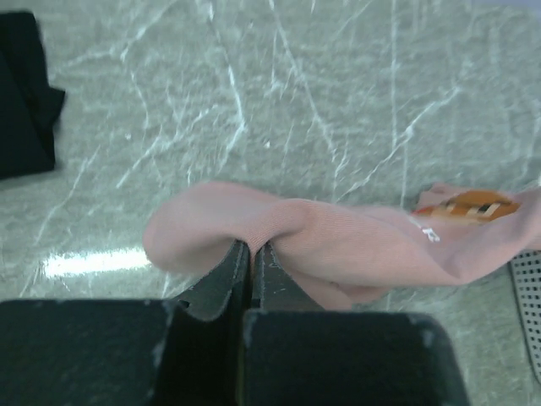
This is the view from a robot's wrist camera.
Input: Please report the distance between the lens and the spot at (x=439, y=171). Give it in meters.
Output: 0.506m
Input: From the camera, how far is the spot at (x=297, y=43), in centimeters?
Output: 50.5cm
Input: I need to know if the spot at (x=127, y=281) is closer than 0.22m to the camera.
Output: no
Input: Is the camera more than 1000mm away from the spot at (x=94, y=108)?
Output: no
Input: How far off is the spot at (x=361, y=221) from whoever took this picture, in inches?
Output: 6.5in
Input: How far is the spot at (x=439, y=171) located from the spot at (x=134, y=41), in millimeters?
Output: 478mm
